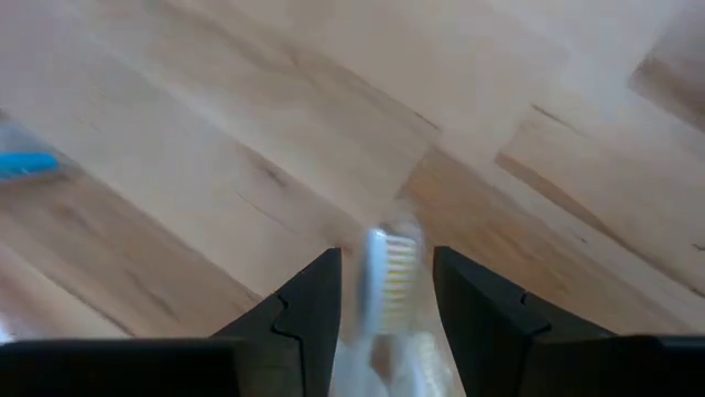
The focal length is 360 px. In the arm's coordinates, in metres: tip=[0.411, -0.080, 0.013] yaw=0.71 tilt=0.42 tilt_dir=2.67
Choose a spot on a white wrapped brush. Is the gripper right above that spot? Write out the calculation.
White wrapped brush: at (384, 270)
Going straight down, the gripper lands at: (397, 251)
Gap right in the picture ≈ -0.004 m
Gap up in the picture ≈ -0.007 m
Picture right, in the arm's axes = (cos(yaw), sin(yaw)) = (cos(0.71), sin(0.71)) = (0.758, 0.652)
Picture up, in the arm's axes = (-sin(yaw), cos(yaw)) = (-0.652, 0.758)
Move = gap right × picture right + gap up × picture up = -0.004 × (0.758, 0.652) + (-0.007) × (-0.652, 0.758) = (0.002, -0.008) m
Target = tip + move = (0.411, -0.080) + (0.002, -0.008) = (0.413, -0.088) m
Distance to move = √(0.002² + (-0.008)²) = 0.008 m
Lined up (within 0.02 m)? 0.008 < 0.02, so yes
